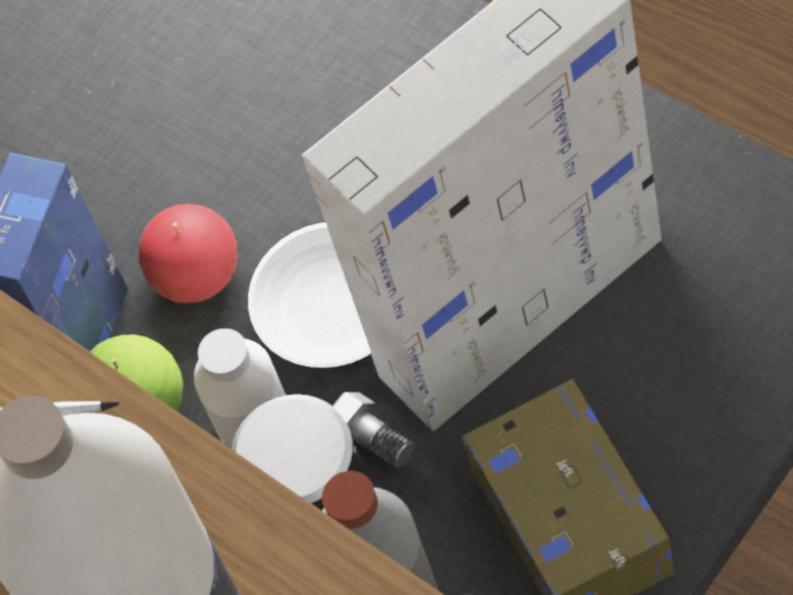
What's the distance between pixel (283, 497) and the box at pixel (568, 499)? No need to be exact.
29 centimeters
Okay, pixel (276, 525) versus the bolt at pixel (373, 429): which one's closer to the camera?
Pixel (276, 525)
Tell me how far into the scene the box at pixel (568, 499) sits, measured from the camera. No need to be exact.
166 centimeters
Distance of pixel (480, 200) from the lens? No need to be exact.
160 centimeters
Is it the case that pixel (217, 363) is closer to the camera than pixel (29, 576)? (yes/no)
No
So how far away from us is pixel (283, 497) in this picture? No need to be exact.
142 centimeters
